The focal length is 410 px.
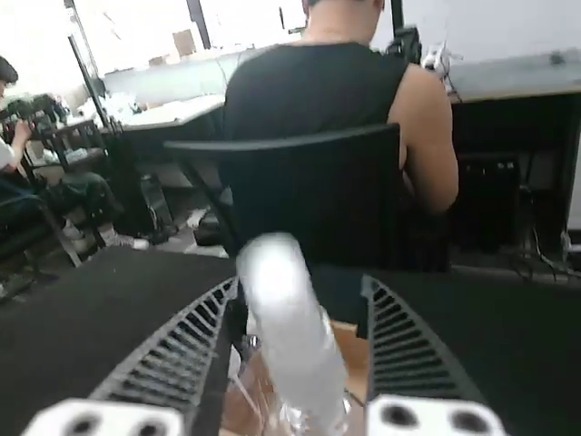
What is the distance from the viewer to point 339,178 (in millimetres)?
708

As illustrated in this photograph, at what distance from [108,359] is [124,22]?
301.7 cm

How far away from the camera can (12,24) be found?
110.76 inches

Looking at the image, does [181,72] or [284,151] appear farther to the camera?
[181,72]

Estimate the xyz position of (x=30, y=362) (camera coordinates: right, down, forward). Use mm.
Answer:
(-379, 205, 580)

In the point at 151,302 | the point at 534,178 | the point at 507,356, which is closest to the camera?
the point at 507,356

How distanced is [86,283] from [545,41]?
198.2cm

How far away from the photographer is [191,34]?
277.3 centimetres

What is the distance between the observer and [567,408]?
1.171ft

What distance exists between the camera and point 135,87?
310.1 cm

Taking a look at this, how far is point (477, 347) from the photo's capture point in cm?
43.2

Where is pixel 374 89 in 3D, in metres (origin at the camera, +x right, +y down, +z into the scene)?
(0.133, -0.223, 0.710)

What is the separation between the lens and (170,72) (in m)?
2.92

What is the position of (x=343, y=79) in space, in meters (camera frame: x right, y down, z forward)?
(0.081, -0.244, 0.721)

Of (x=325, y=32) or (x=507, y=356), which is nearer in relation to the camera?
(x=507, y=356)

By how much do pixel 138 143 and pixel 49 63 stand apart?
1.24 m

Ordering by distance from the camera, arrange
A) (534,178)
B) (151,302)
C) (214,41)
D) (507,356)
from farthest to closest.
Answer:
(214,41) > (534,178) > (151,302) > (507,356)

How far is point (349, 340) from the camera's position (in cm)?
43.7

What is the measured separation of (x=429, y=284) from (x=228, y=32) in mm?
2562

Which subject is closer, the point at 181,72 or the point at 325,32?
the point at 325,32

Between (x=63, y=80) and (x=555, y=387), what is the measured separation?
11.884ft

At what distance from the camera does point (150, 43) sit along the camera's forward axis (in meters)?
2.93

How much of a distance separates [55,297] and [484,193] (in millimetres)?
1437
